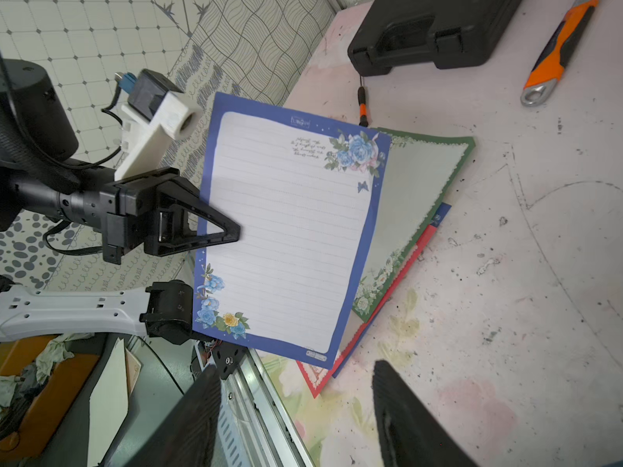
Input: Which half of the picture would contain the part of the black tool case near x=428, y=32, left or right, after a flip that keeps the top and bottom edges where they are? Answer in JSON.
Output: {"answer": "left"}
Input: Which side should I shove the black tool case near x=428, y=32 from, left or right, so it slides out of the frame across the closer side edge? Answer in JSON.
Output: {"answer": "left"}
